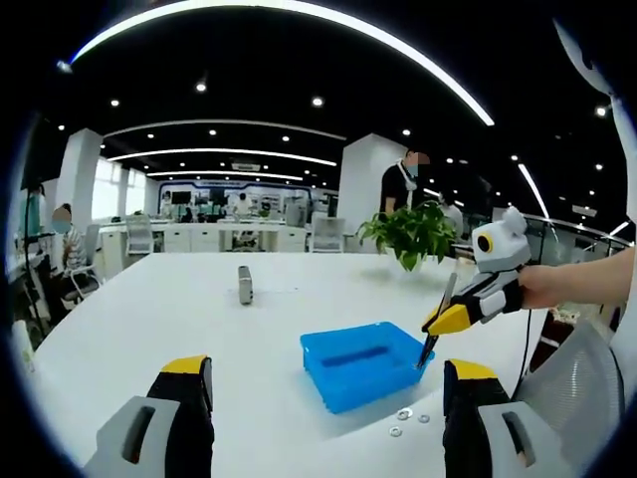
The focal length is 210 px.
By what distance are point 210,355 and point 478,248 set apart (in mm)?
429

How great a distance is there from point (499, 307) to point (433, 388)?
160 millimetres

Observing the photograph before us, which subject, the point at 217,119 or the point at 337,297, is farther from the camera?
the point at 217,119

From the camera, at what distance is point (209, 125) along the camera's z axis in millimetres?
2938

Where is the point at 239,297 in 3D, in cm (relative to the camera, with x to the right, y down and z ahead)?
(-22.1, 9.0, 46.9)

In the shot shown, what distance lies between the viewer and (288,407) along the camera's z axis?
20.7cm

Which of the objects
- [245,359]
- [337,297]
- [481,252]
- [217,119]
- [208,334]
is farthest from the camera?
[217,119]

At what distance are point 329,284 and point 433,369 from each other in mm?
458

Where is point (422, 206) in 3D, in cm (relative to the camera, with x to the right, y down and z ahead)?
(36.0, -21.0, 75.2)

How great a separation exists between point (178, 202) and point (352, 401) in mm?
5794

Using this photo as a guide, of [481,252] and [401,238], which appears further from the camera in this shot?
[401,238]

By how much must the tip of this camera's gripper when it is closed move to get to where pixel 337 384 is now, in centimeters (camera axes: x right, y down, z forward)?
(0.6, 11.4, 13.9)

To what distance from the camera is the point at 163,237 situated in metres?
2.10

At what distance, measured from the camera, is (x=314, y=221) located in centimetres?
304.2

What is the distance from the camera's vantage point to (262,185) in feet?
16.15

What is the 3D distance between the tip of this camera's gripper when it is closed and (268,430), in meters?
0.16

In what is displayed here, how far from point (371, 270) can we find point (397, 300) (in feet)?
1.16

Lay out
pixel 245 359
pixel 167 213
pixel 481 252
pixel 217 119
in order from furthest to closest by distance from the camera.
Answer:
pixel 167 213 > pixel 217 119 > pixel 245 359 > pixel 481 252

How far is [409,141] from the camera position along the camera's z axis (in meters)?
3.20

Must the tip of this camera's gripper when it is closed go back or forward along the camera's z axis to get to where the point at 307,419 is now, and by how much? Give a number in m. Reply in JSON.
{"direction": "forward", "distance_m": 0.076}

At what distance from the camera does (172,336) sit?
28.7cm

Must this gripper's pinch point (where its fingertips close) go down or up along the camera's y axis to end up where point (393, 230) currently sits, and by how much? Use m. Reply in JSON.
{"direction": "up", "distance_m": 0.169}

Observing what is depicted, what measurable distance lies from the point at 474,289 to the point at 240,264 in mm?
819

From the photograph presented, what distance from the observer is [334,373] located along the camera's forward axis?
0.28 metres

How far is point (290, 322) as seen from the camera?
426mm

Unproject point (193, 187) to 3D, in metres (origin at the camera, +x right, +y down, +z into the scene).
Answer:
(-3.780, -1.994, 4.632)

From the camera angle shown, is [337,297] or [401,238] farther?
[401,238]
